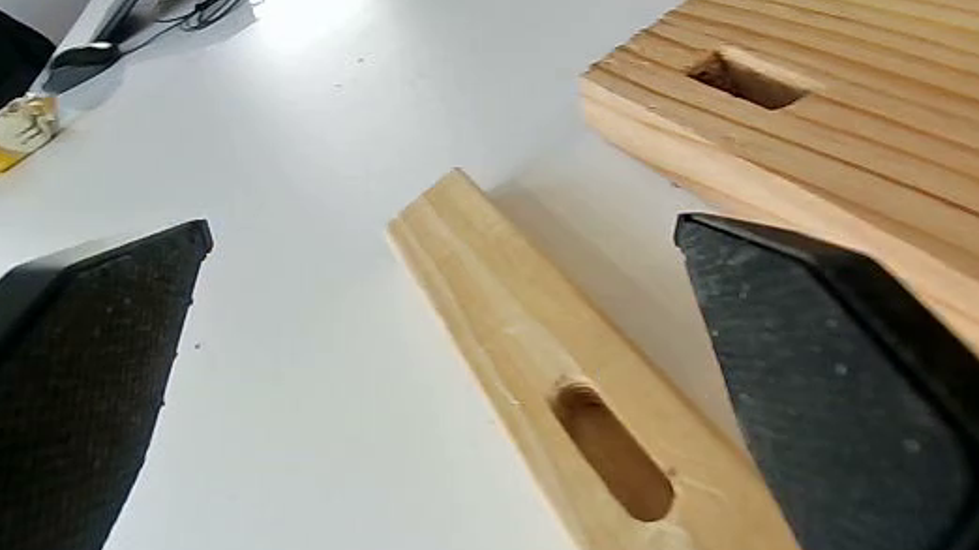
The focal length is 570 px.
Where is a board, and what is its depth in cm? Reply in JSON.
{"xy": [670, 513], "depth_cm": 10.4}
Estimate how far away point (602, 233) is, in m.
0.181
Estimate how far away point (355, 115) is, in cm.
31.8
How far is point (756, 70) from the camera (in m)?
0.168
